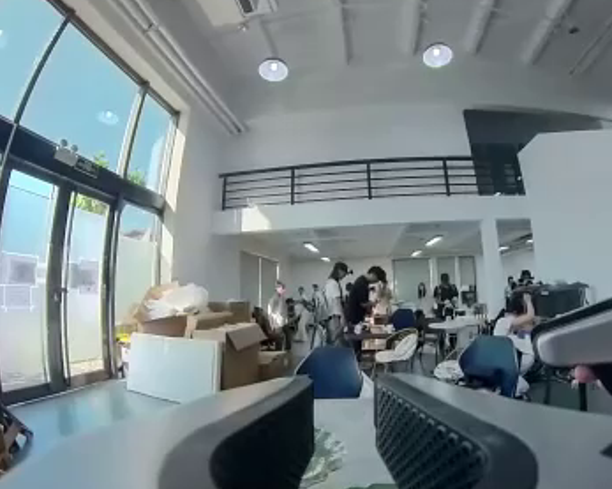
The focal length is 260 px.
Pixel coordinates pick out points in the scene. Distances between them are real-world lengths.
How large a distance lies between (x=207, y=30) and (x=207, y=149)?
2.082 meters

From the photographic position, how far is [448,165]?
431.3 centimetres

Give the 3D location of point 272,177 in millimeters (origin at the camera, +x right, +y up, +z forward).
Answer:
(-640, 1263, 4962)

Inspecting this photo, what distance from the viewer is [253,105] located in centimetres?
511.5

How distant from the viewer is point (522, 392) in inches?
70.50

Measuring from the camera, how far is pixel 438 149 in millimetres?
4374

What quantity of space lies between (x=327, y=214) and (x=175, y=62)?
3.351m

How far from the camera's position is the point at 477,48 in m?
3.869

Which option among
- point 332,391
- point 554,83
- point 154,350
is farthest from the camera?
point 554,83

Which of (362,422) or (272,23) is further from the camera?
(272,23)

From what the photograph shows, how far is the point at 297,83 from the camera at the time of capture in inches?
194.64

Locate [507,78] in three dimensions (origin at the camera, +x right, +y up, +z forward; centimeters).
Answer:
(400.2, 347.4, 403.8)

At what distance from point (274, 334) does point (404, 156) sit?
414.1 cm

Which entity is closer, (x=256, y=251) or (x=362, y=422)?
(x=362, y=422)

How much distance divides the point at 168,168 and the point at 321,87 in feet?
10.572

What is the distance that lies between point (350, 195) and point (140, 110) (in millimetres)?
3585

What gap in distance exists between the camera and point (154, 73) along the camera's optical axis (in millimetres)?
3290

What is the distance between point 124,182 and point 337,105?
12.591 feet

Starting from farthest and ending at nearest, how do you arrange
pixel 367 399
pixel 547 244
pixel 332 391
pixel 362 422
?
pixel 547 244
pixel 332 391
pixel 367 399
pixel 362 422

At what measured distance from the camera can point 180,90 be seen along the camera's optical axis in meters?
3.848

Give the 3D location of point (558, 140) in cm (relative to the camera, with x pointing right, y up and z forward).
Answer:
(369.1, 160.7, 280.4)

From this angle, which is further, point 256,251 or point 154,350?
point 256,251

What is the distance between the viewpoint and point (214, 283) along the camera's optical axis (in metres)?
4.811
